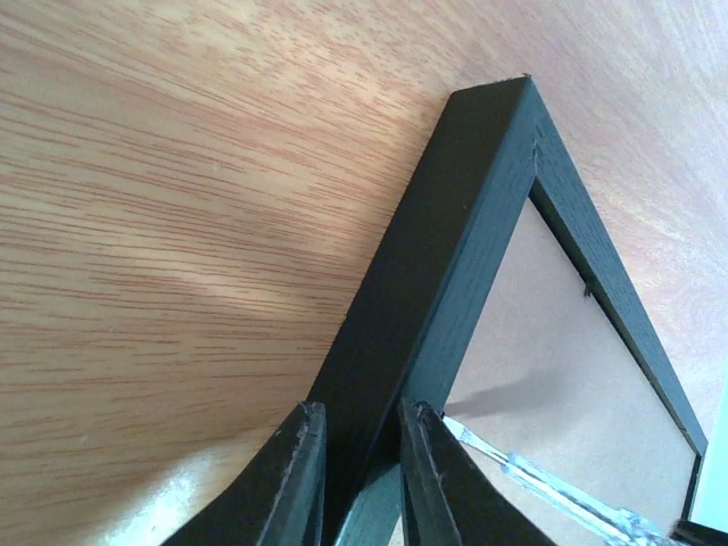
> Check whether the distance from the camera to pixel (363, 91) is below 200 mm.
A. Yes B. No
A
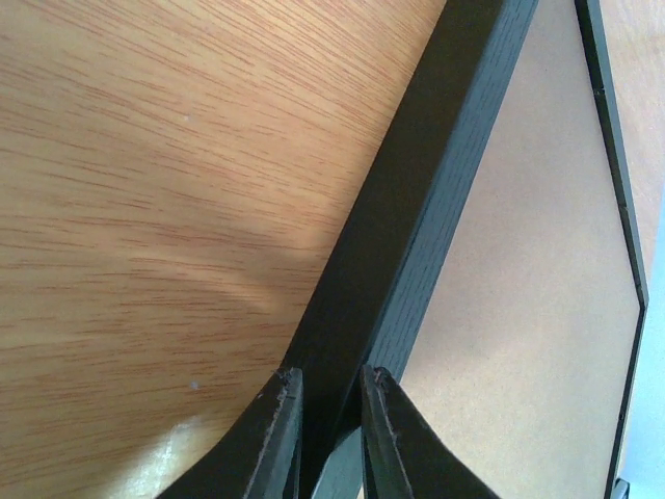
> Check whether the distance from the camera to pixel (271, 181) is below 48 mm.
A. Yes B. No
B
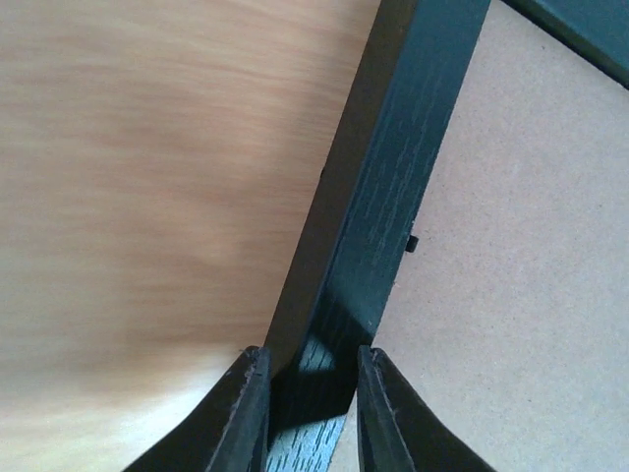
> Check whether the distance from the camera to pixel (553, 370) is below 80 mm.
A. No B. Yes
A
